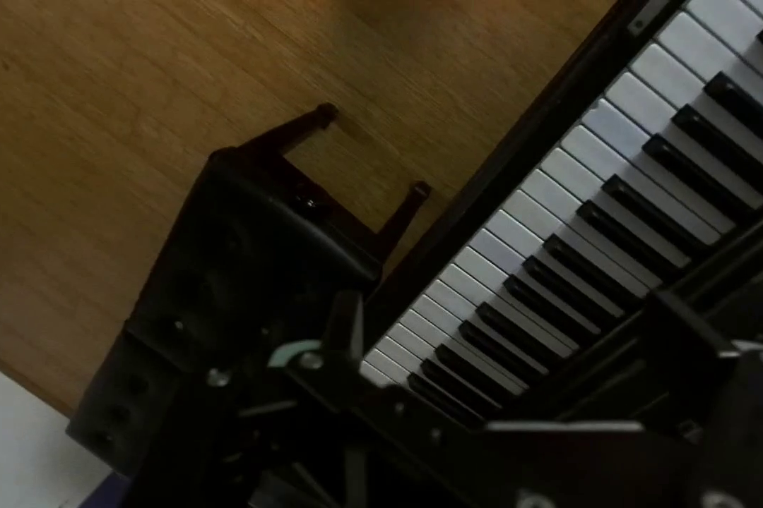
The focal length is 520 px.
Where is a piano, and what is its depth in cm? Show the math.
Pixel: (669, 150)
Edges: (521, 118), (713, 278)
Size in pixels = √((713 − 521)² + (278 − 118)²) = 250 px
Actual size ≈ 20.1 cm
Distance = focal length × actual size ÷ size in pixels = 520 × 20.1 ÷ 250 = 41.8 cm
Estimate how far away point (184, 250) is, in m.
0.945
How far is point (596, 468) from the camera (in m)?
0.087
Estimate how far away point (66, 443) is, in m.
2.157
